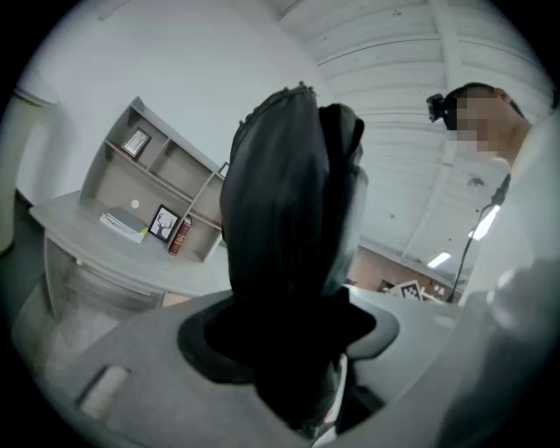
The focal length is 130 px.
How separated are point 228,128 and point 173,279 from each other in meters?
0.97

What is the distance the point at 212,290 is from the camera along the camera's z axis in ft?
2.13

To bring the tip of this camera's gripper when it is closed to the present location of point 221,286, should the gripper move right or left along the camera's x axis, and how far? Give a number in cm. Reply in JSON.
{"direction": "left", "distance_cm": 39.9}

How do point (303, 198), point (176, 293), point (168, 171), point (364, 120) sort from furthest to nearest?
point (364, 120), point (168, 171), point (176, 293), point (303, 198)

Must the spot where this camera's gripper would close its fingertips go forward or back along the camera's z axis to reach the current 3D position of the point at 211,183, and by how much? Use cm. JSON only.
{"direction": "forward", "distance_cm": 71.7}

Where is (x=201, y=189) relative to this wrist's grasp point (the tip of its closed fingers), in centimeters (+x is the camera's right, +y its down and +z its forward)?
(-49.4, -25.0, 58.3)

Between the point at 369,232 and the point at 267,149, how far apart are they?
5133mm

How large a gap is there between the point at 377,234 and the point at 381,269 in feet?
4.70

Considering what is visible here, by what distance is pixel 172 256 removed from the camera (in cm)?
64.3

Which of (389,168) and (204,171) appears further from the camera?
(389,168)

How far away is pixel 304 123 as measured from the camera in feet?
0.21

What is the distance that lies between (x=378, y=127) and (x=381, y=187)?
4.081 feet

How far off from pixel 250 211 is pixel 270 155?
3.4 centimetres

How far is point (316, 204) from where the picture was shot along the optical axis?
6.8cm

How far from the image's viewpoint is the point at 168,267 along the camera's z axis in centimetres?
54.7

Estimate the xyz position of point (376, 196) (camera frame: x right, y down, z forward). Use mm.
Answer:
(1958, -558, 2441)

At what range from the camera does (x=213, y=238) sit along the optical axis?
2.925 feet

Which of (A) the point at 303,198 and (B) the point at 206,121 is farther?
(B) the point at 206,121

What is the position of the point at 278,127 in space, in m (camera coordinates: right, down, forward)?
(-0.003, -0.056, 0.067)

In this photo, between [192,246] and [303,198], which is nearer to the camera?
[303,198]

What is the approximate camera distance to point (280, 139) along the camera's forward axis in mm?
67

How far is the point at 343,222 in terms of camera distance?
0.222 feet

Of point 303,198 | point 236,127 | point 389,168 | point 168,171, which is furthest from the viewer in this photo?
point 389,168

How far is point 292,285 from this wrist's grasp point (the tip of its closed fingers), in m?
0.04

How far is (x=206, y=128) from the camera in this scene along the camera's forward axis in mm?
668

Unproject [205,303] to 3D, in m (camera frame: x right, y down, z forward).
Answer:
(-0.053, 0.054, 0.073)

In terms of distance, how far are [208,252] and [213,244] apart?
2.82 inches
